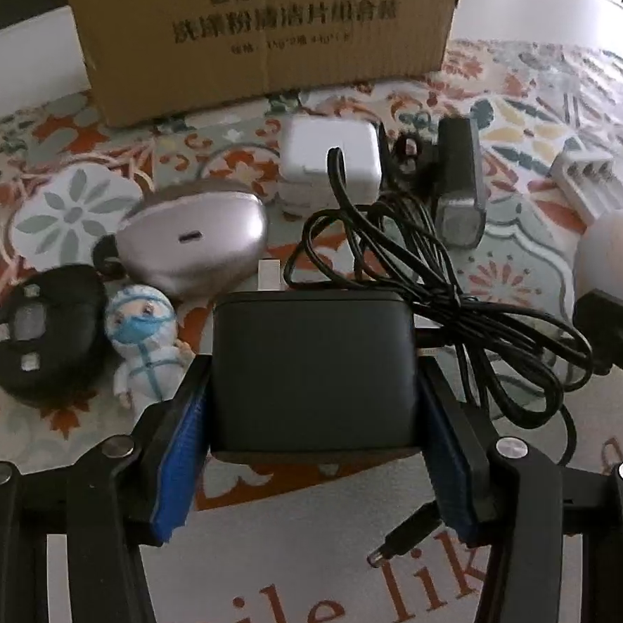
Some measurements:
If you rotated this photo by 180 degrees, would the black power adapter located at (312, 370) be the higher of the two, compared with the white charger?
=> yes
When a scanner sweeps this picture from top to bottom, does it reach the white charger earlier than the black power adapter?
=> yes
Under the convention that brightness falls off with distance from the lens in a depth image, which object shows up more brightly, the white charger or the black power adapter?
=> the black power adapter
